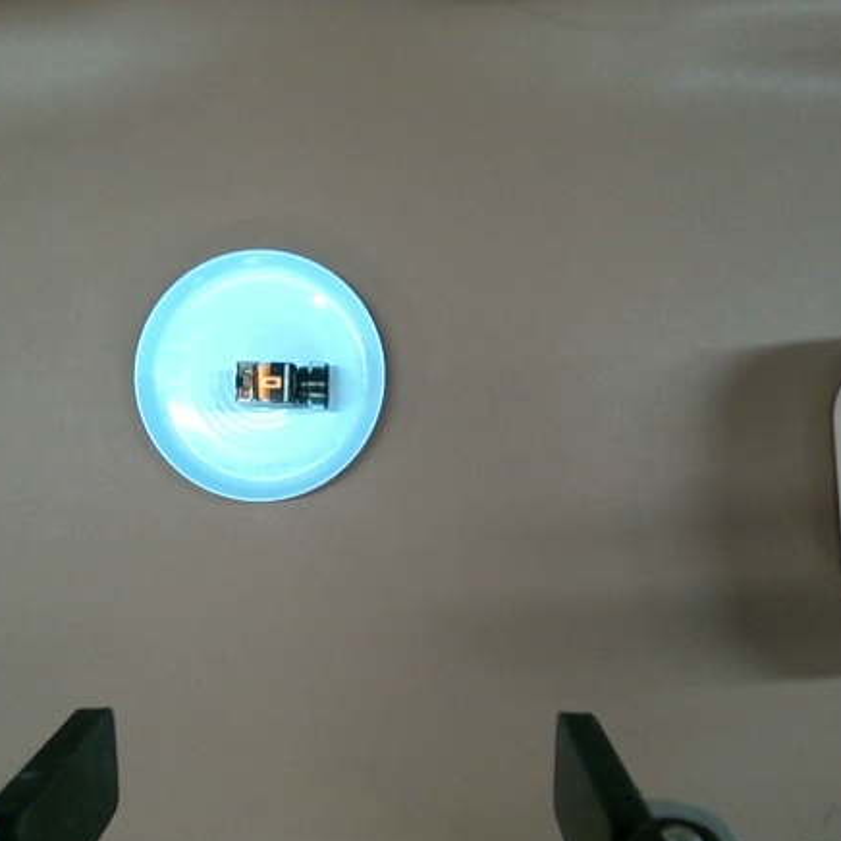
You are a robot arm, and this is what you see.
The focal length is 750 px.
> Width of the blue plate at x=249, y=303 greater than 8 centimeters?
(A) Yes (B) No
A
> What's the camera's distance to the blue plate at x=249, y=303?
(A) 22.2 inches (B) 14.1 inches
A
